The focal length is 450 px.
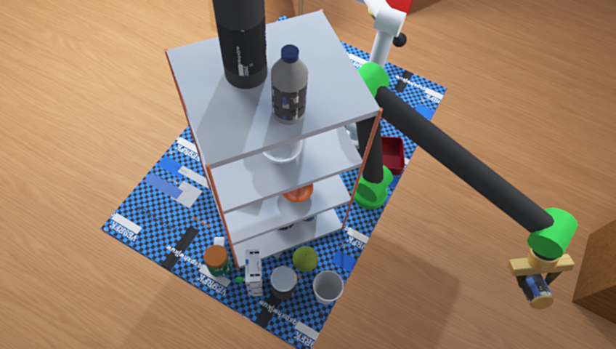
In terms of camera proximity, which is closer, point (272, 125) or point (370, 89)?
point (272, 125)

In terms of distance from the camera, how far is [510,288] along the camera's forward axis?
218.8cm

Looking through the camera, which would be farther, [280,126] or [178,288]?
[178,288]

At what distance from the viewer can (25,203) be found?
227.2 cm

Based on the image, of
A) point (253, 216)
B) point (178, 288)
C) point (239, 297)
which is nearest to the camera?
point (253, 216)

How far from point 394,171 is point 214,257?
67.4cm

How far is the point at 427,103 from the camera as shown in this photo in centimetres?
172.4

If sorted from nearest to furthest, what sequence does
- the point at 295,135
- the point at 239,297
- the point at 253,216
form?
the point at 295,135
the point at 253,216
the point at 239,297

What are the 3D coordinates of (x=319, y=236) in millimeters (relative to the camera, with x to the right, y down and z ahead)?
(39, 200, 1432)

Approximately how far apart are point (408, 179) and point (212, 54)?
5.633 ft

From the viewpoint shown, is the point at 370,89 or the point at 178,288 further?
the point at 178,288

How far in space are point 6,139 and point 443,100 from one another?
2510 mm

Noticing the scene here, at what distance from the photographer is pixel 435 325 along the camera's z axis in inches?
82.14

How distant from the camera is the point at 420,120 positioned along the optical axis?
3.621 ft

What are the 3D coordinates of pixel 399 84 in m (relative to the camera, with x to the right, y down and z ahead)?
(0.361, -0.355, 1.762)

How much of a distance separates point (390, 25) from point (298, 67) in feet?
1.828

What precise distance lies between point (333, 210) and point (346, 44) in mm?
763

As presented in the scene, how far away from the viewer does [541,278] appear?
1263 millimetres

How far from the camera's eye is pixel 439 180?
245.6 cm

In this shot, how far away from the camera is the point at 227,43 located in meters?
0.792

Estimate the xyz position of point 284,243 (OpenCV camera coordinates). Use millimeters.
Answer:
(-75, 217, 1409)

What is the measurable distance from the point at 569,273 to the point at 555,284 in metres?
0.106

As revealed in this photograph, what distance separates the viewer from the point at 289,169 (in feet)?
3.454
